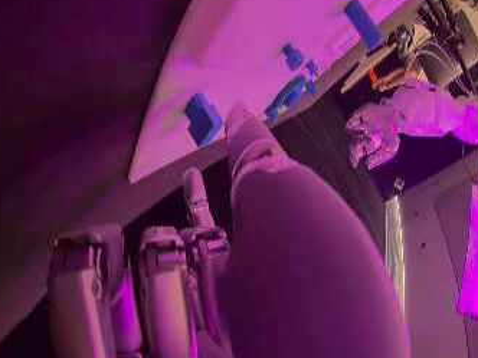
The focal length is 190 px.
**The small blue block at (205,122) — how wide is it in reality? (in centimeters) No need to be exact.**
Approximately 2 cm.

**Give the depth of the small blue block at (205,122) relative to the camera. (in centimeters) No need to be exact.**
Estimated at 12 cm.

